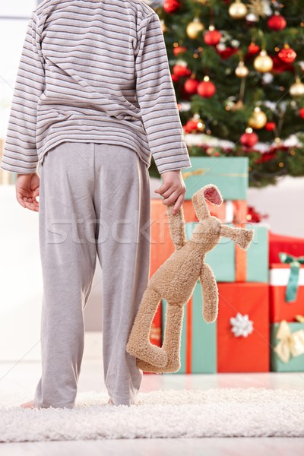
Report the longest visible dimension of the toy bunny at (181, 283).
a) 0.22 meters
b) 0.81 meters
c) 1.53 meters
d) 0.42 meters
-> d
Which is farther away in this picture, the bunny's arm at (209, 293) or the teal gift box at (195, 337)?
a) the bunny's arm
b) the teal gift box
-> b
how long is the bunny's arm at (209, 293) actually, not in the image
a) 0.07 meters
b) 0.13 meters
-> b
